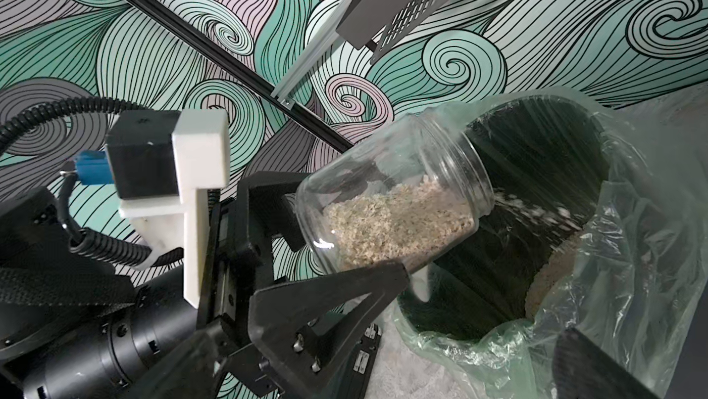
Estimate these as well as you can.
Q1. After going 200 mm forward, am I still short of the jar seen at column 399, row 198? Yes or no?
A1. No

Q2. How far apart sideways are the gripper tips and the jar seen at column 399, row 198, and in what direction, in millimeters? Tell me briefly.
A2. 12 mm to the right, approximately.

